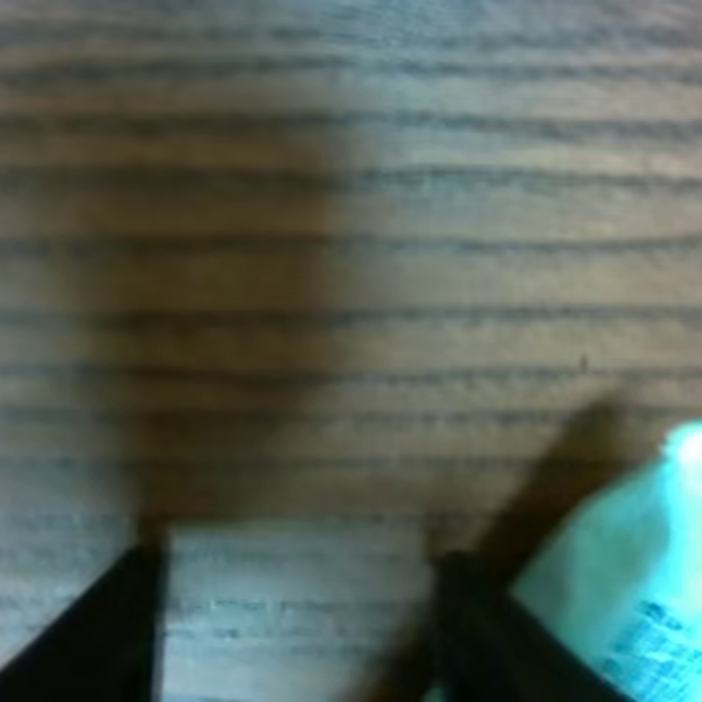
For the snack bag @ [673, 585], what's the left/right correction for the gripper? Report lengths in centimeters. Roughly is fine. Tell me briefly.
=> Looks like 5 centimetres to the right.
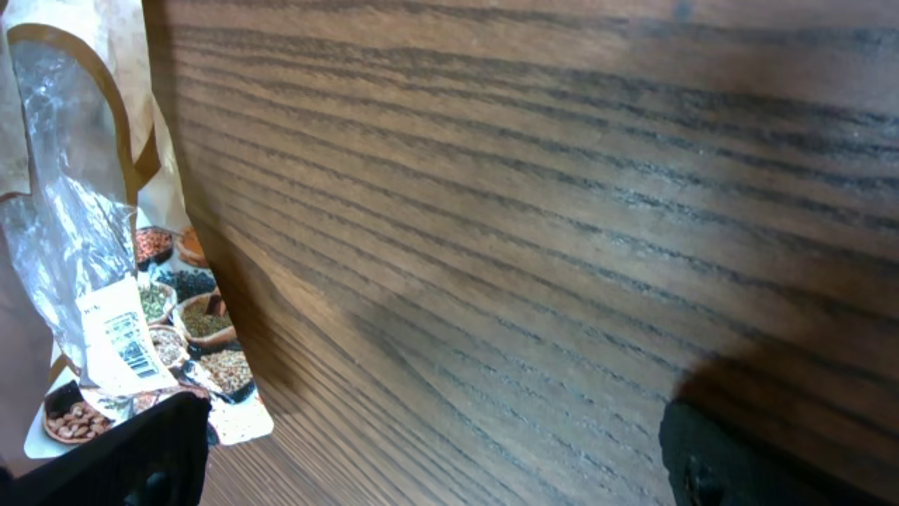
For the snack bag @ [110, 264], what's the left/right correction for the gripper? Report lengths in centimeters. Roughly is fine. Tell me briefly.
=> Looks like 11 centimetres to the left.
